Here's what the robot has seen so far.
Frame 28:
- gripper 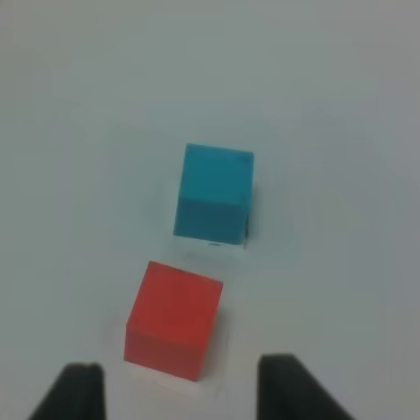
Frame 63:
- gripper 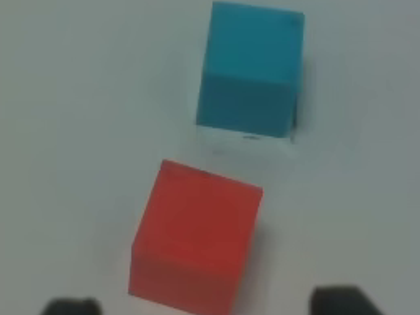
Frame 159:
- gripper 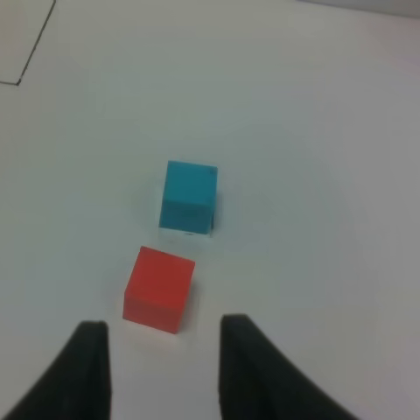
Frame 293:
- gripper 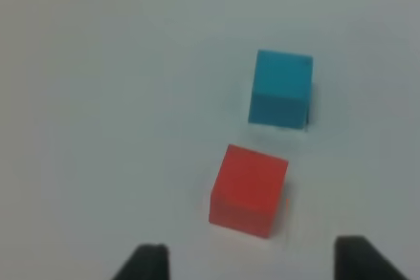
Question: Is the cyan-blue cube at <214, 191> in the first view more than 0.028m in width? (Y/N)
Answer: Y

